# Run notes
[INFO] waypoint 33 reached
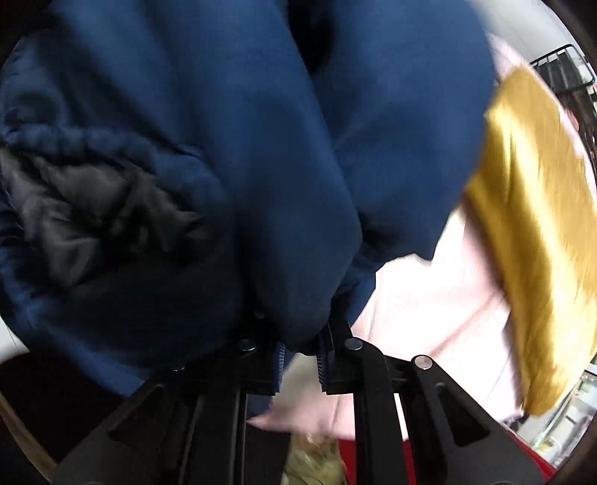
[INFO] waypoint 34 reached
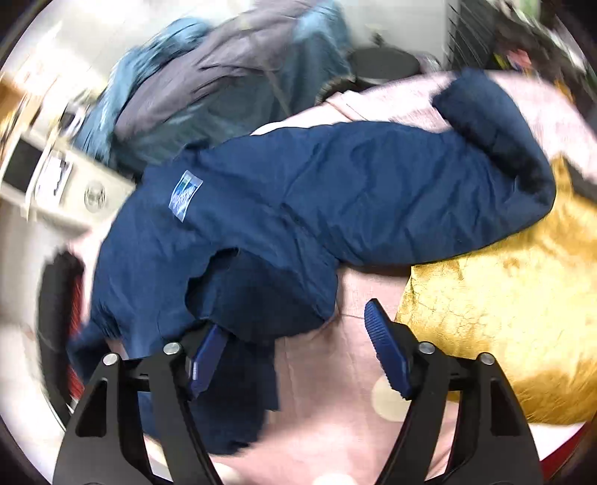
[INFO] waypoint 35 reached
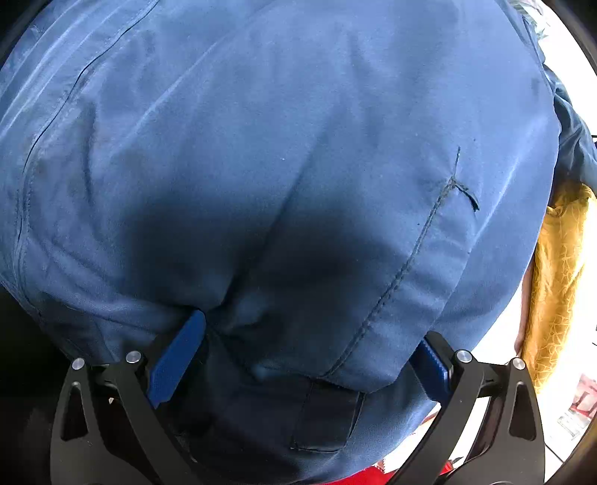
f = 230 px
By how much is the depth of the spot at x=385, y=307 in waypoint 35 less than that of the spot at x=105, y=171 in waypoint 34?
84.2 cm
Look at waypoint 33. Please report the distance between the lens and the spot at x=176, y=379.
5.5 cm
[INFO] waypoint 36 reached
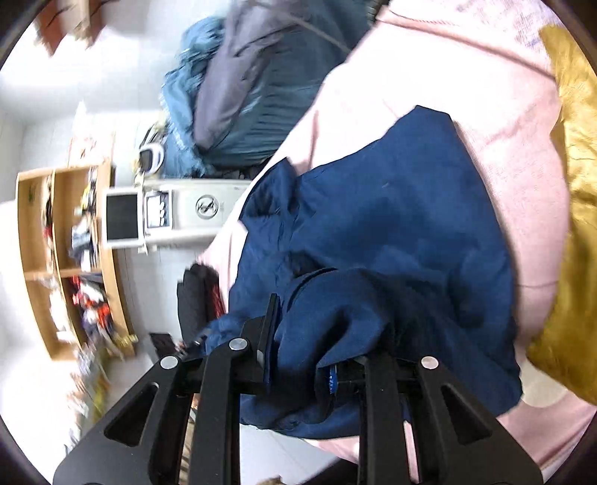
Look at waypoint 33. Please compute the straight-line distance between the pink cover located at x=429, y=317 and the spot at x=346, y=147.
18.4 cm
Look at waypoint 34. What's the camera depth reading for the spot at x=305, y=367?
26.6 cm
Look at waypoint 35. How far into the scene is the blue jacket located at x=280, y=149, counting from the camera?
7.2 cm
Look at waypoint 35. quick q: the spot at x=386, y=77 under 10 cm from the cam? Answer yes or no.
yes
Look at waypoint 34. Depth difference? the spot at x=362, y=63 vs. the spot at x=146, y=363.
60.0 cm
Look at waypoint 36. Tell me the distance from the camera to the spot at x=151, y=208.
114.5 cm
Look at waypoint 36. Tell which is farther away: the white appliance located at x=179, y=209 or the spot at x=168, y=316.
the spot at x=168, y=316
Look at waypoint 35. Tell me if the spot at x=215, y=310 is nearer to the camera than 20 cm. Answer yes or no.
yes
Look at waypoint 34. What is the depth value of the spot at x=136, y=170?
137.5 cm
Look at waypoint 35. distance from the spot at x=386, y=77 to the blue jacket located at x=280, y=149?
4.9 cm
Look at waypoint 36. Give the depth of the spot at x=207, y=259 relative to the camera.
95.9 cm
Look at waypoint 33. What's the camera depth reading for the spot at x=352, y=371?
6.4 cm
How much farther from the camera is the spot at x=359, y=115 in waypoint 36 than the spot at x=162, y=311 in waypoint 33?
18.7 cm
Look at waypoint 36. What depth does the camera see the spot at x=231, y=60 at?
52.0 cm
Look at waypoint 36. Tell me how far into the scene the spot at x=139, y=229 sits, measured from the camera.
121.0 cm
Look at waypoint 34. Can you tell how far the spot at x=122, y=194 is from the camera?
106.4 cm
